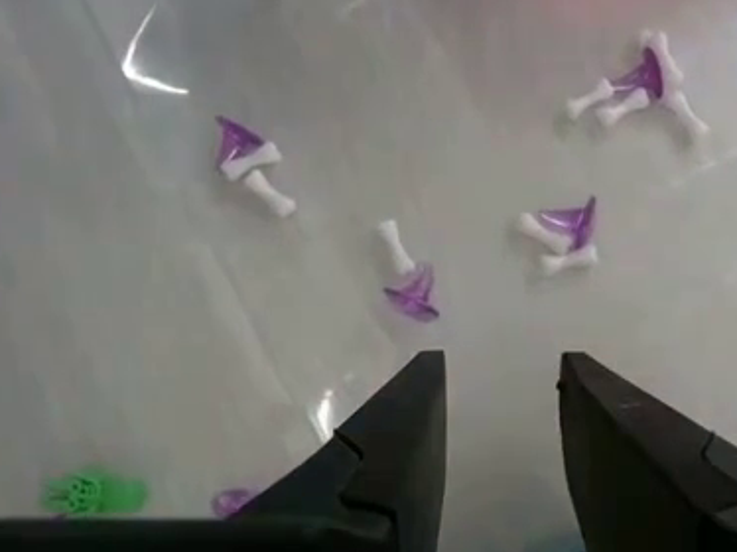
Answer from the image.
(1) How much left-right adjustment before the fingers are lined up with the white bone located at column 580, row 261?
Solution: Right by 4.1 centimetres
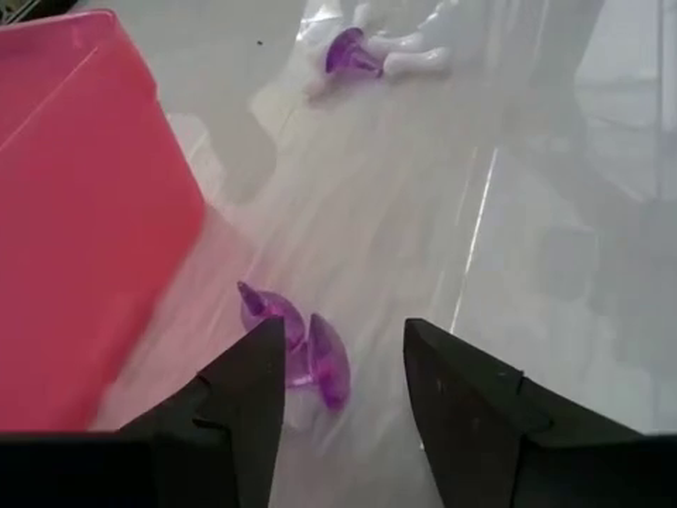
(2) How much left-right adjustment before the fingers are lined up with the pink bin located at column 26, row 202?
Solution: Left by 7.2 centimetres
